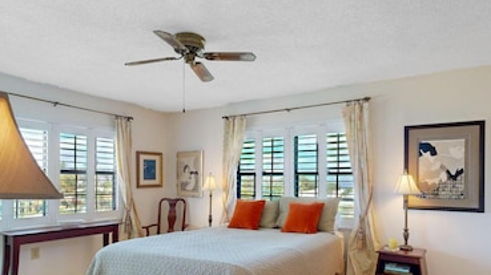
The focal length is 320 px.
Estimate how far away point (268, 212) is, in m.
3.990
